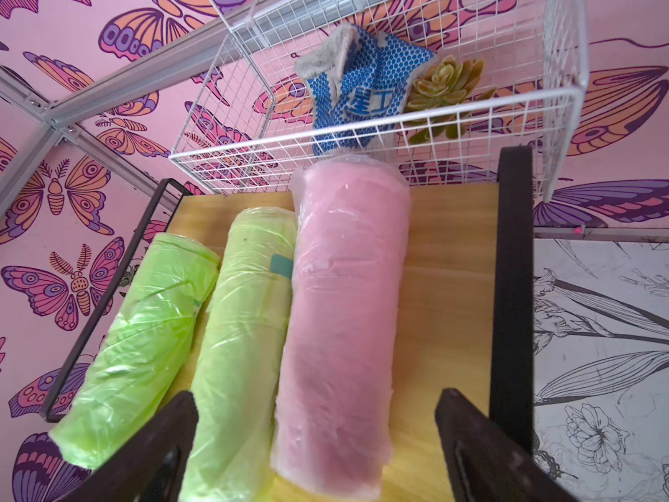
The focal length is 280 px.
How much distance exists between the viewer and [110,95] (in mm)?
405

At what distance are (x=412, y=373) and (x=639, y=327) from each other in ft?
1.404

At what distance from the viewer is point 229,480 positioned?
4.17 inches

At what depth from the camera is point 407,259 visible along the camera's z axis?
6.29 inches

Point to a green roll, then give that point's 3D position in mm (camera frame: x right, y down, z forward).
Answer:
(243, 339), at (-43, 38, 128)

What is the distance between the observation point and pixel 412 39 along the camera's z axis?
0.277 m

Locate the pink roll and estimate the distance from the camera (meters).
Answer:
(341, 313), 0.119 meters

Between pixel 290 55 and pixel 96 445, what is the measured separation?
14.47 inches

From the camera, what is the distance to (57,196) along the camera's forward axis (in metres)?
0.544

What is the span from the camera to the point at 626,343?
1.256 ft

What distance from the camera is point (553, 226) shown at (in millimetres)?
478

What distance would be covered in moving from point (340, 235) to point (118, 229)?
745 millimetres

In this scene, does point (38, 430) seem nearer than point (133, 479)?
No

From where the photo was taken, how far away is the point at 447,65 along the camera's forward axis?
0.197 metres

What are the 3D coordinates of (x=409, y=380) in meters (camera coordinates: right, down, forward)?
(0.034, 0.056, 0.135)

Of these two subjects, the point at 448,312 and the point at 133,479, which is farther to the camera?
the point at 448,312

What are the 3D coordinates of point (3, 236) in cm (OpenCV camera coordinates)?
(-61.5, -2.4, 47.9)

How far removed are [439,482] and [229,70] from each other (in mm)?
441

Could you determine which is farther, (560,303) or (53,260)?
(53,260)
